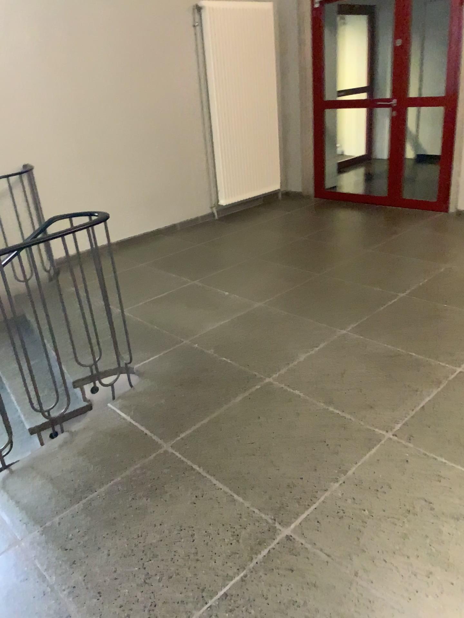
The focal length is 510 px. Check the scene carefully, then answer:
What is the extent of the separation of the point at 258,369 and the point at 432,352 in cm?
94

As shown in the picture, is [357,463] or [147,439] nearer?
[357,463]

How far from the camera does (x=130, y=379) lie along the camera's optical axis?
280cm

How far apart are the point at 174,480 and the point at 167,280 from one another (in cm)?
225

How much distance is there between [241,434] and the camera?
2.30 m

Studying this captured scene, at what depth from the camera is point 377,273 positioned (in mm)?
3906

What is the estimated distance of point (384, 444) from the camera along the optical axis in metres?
2.15

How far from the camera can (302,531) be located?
5.84ft

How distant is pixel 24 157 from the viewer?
425 centimetres

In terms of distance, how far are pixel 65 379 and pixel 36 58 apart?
2834 mm

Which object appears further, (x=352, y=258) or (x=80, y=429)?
(x=352, y=258)

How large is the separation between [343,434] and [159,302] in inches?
74.4

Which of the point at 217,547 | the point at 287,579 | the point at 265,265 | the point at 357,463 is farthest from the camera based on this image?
the point at 265,265

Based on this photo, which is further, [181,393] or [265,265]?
[265,265]

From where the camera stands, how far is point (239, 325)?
3270 millimetres

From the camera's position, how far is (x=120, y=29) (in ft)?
15.1

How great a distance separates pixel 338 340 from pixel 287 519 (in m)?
1.35

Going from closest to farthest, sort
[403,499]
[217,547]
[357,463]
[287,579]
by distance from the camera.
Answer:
1. [287,579]
2. [217,547]
3. [403,499]
4. [357,463]

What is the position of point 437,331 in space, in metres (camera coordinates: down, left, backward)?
(0.16, -1.19, -2.97)

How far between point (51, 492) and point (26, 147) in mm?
3147

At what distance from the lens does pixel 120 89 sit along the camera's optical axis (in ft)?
15.5

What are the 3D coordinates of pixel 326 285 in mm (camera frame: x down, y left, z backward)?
(-127, -698, -3766)

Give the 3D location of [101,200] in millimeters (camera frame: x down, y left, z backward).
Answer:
(-961, 1219, -4844)
